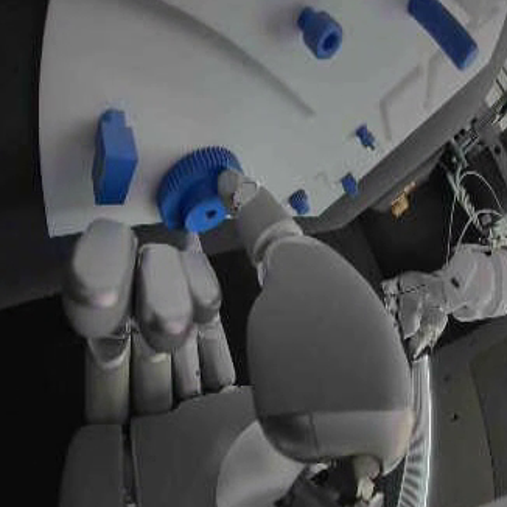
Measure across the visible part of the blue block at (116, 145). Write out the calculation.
True size ~ 3.1 cm
Edge pixels: (111, 204), (120, 110)
Apparent size = sqrt((120 - 111)**2 + (204 - 110)**2) = 94 px
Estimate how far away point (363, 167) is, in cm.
26.5
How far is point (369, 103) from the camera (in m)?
0.136
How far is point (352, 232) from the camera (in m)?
1.923
